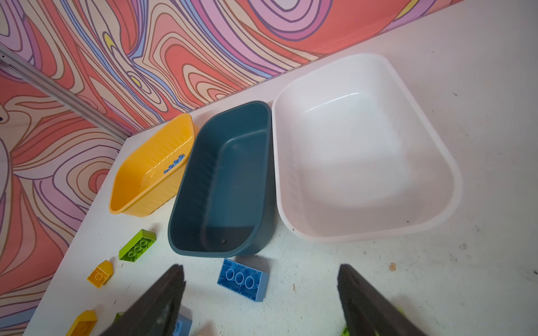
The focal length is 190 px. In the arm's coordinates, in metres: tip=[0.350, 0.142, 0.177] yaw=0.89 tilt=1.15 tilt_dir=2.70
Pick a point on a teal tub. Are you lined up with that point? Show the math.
Teal tub: at (221, 180)
Where the gripper would land if lowered vertically: (324, 295)
Gap right in the picture ≈ -0.159 m
Gap up in the picture ≈ 0.187 m
Picture right, in the arm's axes = (cos(yaw), sin(yaw)) = (cos(0.89), sin(0.89)) = (0.629, 0.777)
Picture up, in the arm's axes = (-sin(yaw), cos(yaw)) = (-0.777, 0.629)
Move = gap right × picture right + gap up × picture up = -0.159 × (0.629, 0.777) + 0.187 × (-0.777, 0.629) = (-0.245, -0.006) m
Target = tip + move = (0.350, 0.142) + (-0.245, -0.006) = (0.105, 0.136) m
Length of the move = √((-0.245)² + (-0.006)²) = 0.245 m
Lined up (within 0.02 m)? 0.245 ≥ 0.02, so no
